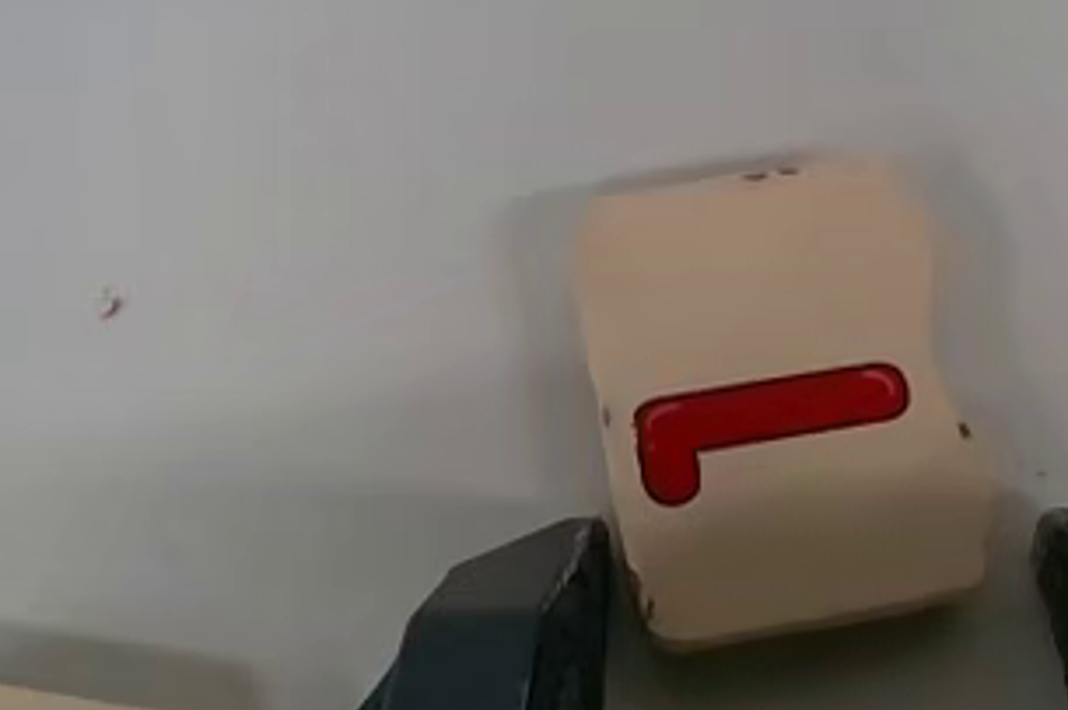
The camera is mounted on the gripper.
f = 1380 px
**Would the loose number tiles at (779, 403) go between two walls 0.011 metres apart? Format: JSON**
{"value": false}

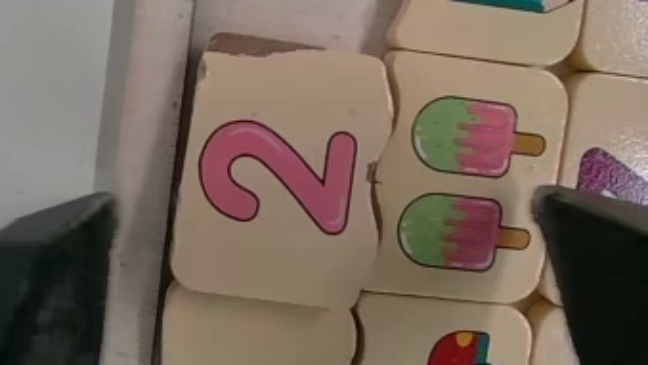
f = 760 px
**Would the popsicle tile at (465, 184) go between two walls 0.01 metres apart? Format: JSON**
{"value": false}

